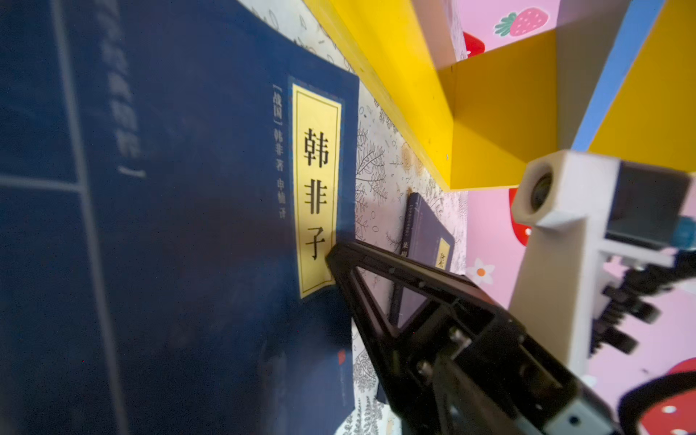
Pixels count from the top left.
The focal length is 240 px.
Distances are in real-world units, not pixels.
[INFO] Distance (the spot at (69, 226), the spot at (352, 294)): 105 mm.
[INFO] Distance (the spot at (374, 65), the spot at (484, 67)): 290 mm.
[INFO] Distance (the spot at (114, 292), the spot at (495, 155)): 404 mm.
